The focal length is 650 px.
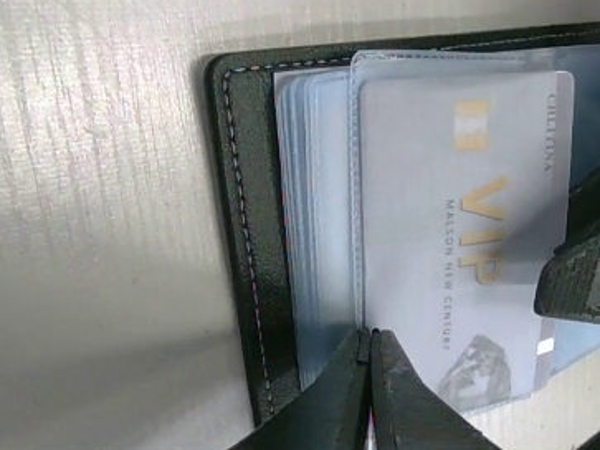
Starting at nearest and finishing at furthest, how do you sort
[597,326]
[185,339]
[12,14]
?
[12,14] → [185,339] → [597,326]

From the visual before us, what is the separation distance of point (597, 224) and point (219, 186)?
0.085 m

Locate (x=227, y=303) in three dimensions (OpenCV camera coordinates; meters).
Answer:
(-0.015, 0.016, 0.137)

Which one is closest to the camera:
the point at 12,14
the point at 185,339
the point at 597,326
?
the point at 12,14

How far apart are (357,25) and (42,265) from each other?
0.083 m

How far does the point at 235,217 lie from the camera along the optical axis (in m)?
0.133

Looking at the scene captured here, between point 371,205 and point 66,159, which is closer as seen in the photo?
point 66,159

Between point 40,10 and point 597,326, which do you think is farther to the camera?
point 597,326

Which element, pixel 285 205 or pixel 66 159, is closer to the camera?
pixel 66 159

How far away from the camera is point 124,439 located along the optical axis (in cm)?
12.7

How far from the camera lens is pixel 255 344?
5.50 inches

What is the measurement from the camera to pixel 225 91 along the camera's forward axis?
0.128 meters

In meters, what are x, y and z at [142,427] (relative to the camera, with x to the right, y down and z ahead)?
(-0.031, 0.040, 0.129)

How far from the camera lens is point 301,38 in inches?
5.46

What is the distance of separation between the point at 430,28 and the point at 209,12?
0.060 metres

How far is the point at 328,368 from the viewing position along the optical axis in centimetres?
11.4

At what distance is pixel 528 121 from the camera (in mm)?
146

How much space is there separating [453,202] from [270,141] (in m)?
0.043

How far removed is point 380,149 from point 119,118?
0.168ft

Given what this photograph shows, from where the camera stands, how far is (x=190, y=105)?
12.6cm

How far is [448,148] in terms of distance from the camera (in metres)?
0.141

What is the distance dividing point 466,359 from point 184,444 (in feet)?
0.225

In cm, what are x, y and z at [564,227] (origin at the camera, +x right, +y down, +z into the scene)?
(6.6, 0.0, 15.7)
